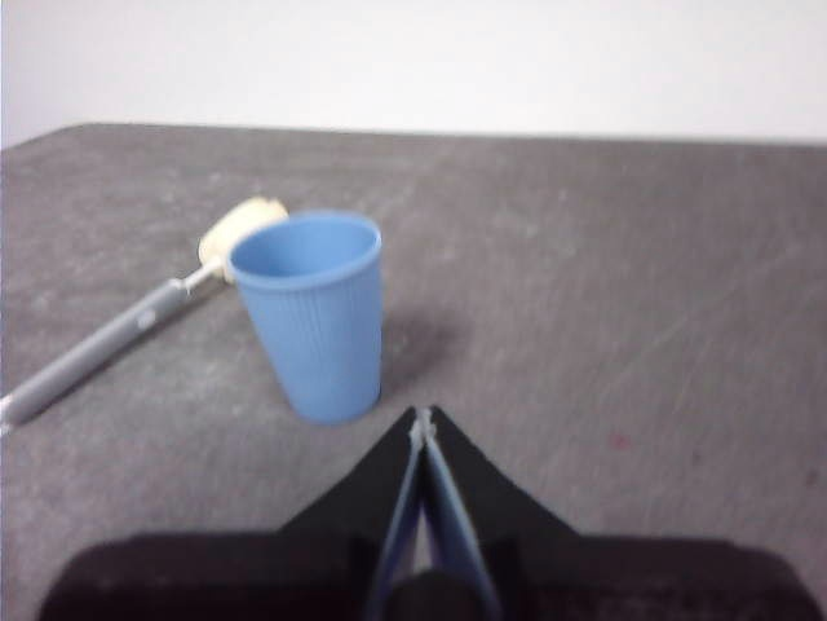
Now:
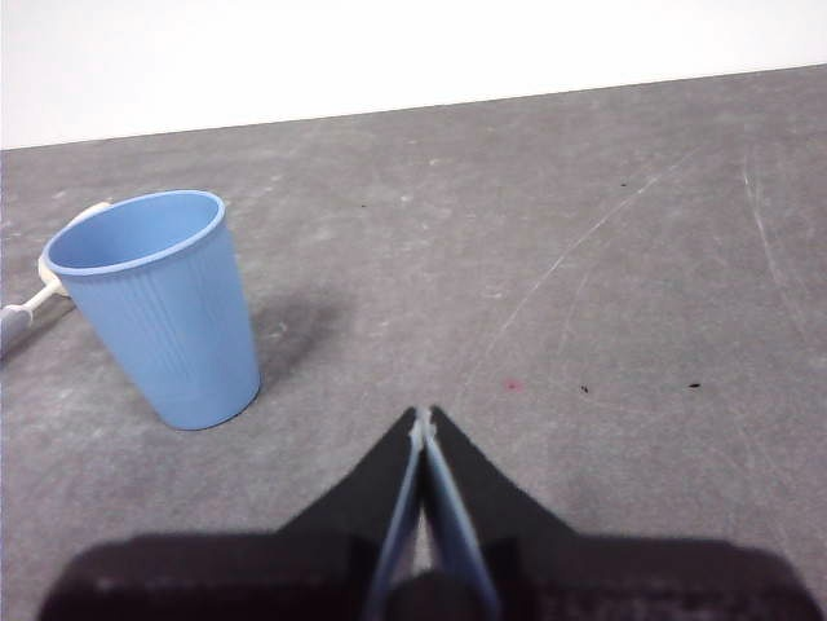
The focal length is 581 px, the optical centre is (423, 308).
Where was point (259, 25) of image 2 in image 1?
[414, 42]
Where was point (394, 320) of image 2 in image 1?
[509, 352]
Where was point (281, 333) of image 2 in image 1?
[402, 346]
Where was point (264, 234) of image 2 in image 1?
[393, 246]
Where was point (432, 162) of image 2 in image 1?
[561, 196]
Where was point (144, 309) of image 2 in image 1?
[303, 316]
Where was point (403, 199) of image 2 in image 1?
[528, 231]
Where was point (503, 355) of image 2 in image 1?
[614, 408]
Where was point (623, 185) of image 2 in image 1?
[760, 251]
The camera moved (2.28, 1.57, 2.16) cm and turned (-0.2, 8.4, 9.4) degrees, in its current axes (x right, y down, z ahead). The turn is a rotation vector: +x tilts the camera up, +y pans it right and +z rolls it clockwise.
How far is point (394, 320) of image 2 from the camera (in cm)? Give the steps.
Same point in image 1: (509, 352)
Lens distortion: small
Corrected for the turn = (509, 352) rotated by (0.2, -8.4, -9.4) degrees = (429, 342)
Shift in x = 429 - 394 = 35 px
Pixels from centre = 429 - 423 = 6 px
Depth = (focal length × move right - pixels from centre × move ahead) / shift = (581 × 2.28 - 6 × 2.16) / 35 = (1324.68 - 12.96) / 35 = 1311.72 / 35 = 37.5 cm
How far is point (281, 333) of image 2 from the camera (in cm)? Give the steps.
Same point in image 1: (402, 346)
Lens distortion: small
Corrected for the turn = (402, 346) rotated by (0.2, -8.4, -9.4) degrees = (323, 355)
Shift in x = 323 - 281 = 42 px
Pixels from centre = 323 - 423 = -100 px
Depth = (focal length × move right - pixels from centre × move ahead) / shift = (581 × 2.28 - (-100) × 2.16) / 42 = (1324.68 - (-216)) / 42 = 1540.68 / 42 = 36.7 cm
